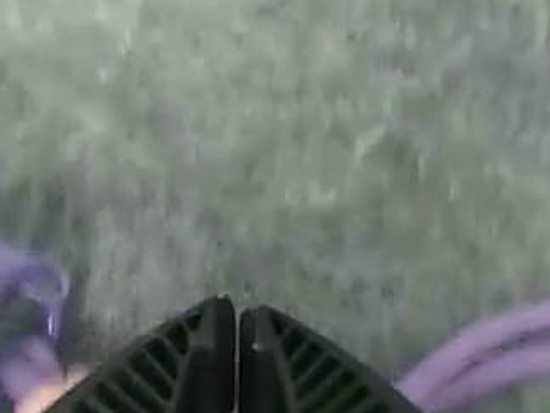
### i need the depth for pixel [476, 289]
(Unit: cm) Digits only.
13.7

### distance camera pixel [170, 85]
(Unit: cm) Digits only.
14.3

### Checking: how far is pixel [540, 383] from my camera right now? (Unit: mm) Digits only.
135

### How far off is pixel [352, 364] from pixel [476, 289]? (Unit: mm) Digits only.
39

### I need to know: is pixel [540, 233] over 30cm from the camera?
No

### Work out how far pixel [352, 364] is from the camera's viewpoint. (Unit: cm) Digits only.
10.9

